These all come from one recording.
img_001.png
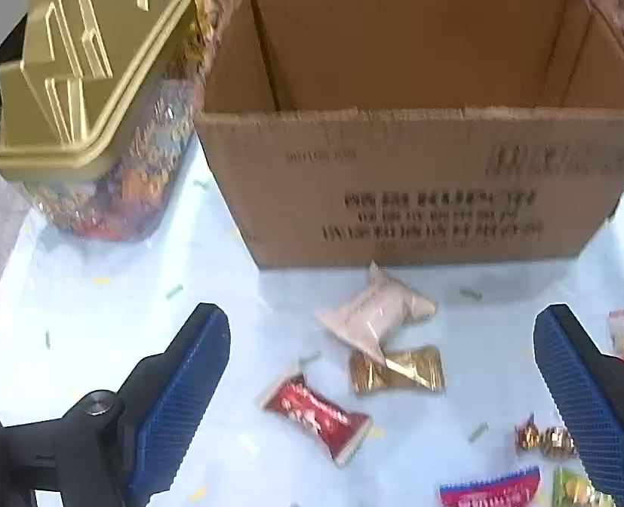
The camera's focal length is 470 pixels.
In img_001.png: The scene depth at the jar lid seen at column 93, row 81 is 273 millimetres.
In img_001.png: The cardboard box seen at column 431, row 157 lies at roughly 205 millimetres from the camera.
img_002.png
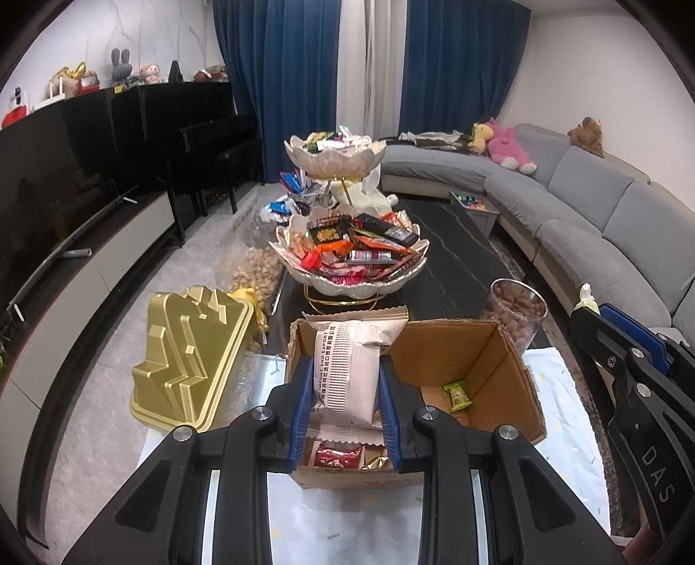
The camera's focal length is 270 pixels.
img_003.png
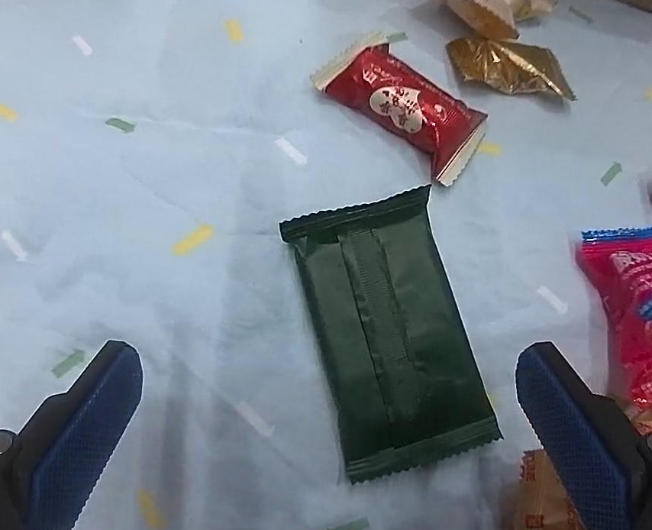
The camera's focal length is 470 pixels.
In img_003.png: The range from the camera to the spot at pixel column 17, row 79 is 168 millimetres.
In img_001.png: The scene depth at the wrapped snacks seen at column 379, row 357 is 261 millimetres.
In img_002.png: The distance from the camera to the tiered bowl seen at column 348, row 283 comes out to 424 millimetres.
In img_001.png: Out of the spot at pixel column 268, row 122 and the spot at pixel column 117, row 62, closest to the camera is the spot at pixel column 268, row 122.
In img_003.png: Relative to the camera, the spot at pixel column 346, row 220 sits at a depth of 156 millimetres.
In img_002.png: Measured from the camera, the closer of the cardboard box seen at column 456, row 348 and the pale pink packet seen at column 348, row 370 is the pale pink packet.
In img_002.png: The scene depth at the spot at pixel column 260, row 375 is 382 millimetres.
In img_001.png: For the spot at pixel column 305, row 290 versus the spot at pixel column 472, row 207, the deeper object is the spot at pixel column 305, row 290.
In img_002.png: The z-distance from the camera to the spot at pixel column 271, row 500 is 244 millimetres.
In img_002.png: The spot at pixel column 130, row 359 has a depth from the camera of 826 millimetres.
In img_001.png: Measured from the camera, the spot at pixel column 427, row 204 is 239 millimetres away.
